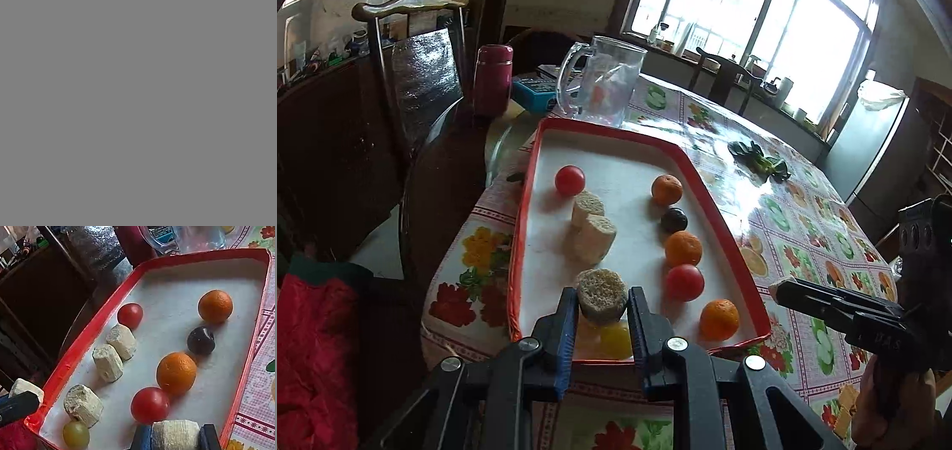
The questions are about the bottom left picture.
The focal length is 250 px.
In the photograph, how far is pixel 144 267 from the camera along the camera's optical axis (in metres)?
0.40

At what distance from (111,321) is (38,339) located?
3.375ft

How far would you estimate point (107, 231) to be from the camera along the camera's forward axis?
0.77 meters

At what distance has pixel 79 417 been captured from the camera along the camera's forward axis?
227 mm

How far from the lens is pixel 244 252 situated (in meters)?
0.30

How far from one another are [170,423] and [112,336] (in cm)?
17.6

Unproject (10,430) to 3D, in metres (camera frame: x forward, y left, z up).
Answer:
(0.608, 0.362, -0.241)

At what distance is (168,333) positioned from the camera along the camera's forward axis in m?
0.29

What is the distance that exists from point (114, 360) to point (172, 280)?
0.17m

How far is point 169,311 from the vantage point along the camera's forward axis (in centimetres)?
31.7

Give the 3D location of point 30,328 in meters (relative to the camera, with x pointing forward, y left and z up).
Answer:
(1.213, 0.548, 0.060)

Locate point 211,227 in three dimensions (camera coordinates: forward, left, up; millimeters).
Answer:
(347, -106, 170)

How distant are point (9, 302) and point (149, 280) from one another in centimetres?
97.0

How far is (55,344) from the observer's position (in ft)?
4.29

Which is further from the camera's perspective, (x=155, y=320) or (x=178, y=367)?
(x=155, y=320)

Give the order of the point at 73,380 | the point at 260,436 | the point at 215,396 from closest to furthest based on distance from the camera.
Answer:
the point at 260,436 < the point at 215,396 < the point at 73,380

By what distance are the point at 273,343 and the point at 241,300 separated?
78 millimetres

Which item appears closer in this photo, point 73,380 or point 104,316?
point 73,380

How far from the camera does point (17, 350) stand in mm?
1207

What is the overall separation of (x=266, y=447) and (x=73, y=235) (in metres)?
0.77

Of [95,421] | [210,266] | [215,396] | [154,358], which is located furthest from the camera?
[210,266]

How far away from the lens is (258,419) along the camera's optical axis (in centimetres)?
16.6
